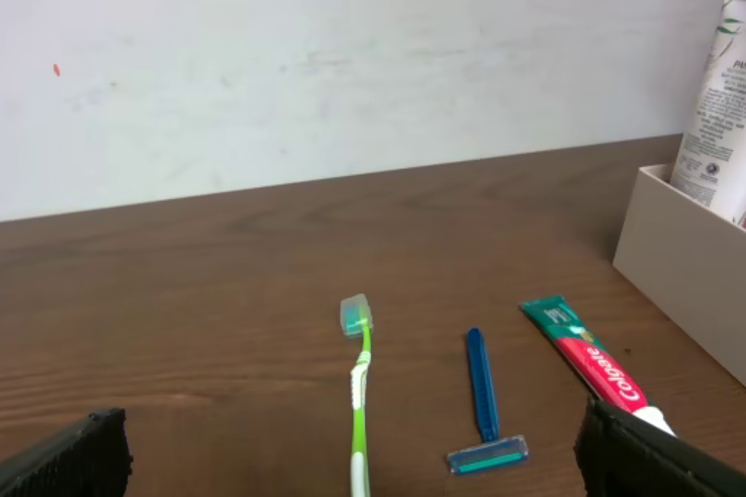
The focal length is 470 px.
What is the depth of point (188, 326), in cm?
39.1
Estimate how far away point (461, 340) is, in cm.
35.1
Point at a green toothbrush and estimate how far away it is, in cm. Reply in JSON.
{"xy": [355, 307], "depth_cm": 37.3}
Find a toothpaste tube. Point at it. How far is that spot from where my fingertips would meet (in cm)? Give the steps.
Where the fingertips would meet: pixel (338, 429), depth: about 9.5 cm
Toothpaste tube: pixel (548, 311), depth: about 35.1 cm
Ahead = object depth - fingertip depth = 35.1 - 9.5 = 25.6 cm
Right of the fingertips: about 15.4 cm
Down from the fingertips: about 0.3 cm
Total distance = sqrt(ahead^2 + right^2 + down^2) = sqrt(25.6^2 + 15.4^2 + 0.3^2) = 29.9 cm
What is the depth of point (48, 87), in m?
0.515
